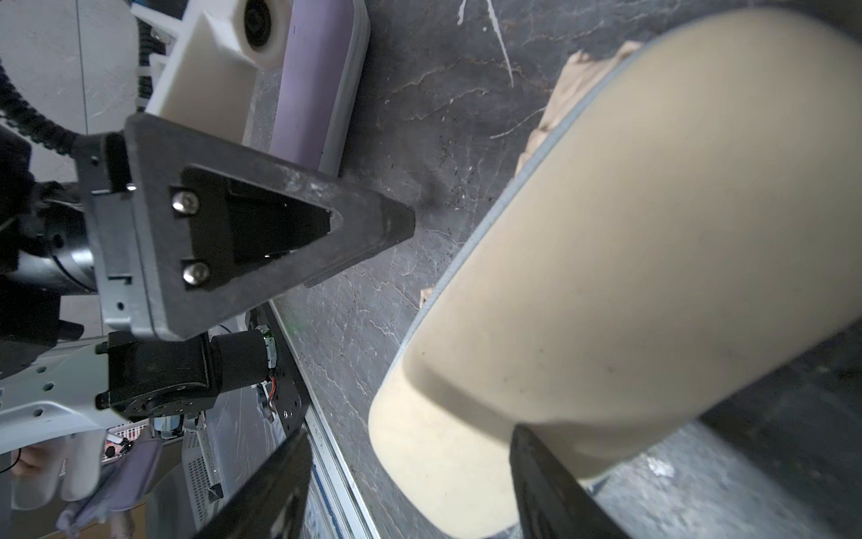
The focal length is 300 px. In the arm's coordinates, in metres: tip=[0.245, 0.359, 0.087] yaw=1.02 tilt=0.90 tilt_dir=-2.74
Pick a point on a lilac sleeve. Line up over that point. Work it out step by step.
Lilac sleeve: pixel (317, 78)
Where the gripper would land: (450, 424)
Offset right in the image ≈ -0.135 m
Offset up in the image ≈ 0.179 m
Image right, in the arm's axes = (cos(yaw), sin(yaw)) = (cos(1.02), sin(1.02)) = (0.523, 0.852)
Image up, in the arm's axes = (-sin(yaw), cos(yaw)) = (-0.852, 0.523)
Move = offset right × image right + offset up × image up = -0.135 × (0.523, 0.852) + 0.179 × (-0.852, 0.523) = (-0.223, -0.021) m
Goal = tip + move = (0.245, 0.359) + (-0.223, -0.021) = (0.022, 0.338) m
Distance to move = √((-0.223)² + (-0.021)²) = 0.224 m
Lined up to begin with (within 0.02 m)? 0.224 ≥ 0.02, so no
